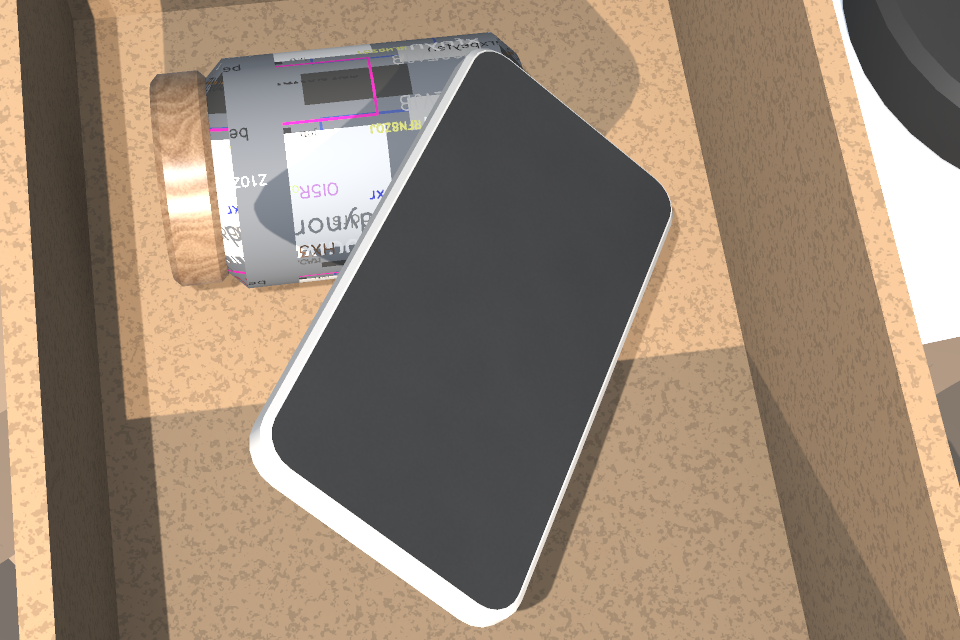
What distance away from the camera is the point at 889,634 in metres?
0.420

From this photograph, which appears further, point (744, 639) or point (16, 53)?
point (744, 639)

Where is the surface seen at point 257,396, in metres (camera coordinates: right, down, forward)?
(-0.063, 0.022, 0.506)

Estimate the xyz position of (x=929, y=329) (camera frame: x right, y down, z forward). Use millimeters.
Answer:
(134, 3, 530)

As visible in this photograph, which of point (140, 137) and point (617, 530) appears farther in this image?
point (140, 137)

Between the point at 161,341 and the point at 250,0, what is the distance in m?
0.116

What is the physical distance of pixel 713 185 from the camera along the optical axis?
53.5cm

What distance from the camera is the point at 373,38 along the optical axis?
0.554 m

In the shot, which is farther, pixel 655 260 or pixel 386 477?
pixel 655 260

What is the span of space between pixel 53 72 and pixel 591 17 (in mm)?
174

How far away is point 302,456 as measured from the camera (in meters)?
0.378

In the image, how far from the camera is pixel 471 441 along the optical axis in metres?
0.406

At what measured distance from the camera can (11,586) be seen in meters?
0.484

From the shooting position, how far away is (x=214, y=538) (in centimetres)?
49.0

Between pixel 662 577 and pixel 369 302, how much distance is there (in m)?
0.137

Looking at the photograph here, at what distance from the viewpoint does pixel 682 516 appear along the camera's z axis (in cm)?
50.0

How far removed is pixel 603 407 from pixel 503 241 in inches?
3.55
